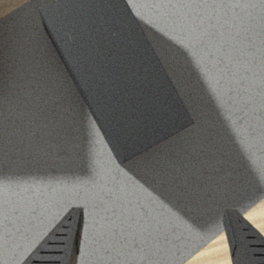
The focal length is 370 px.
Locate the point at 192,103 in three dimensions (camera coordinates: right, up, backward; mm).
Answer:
(47, 22, -288)

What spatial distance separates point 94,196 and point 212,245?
3.78 inches

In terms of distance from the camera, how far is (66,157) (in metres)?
0.273

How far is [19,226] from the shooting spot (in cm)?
26.4

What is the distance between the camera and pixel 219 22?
298 mm

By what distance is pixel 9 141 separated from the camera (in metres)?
0.269

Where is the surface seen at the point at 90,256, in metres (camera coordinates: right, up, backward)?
(-0.030, -0.089, -0.267)

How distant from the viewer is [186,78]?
0.951 ft

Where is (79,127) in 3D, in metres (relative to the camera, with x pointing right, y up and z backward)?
(-0.039, 0.003, -0.276)

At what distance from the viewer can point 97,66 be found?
246mm

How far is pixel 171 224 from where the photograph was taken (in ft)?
0.907

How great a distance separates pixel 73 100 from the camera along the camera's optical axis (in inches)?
10.93

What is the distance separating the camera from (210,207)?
0.922 ft

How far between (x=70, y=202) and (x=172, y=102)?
0.102 meters
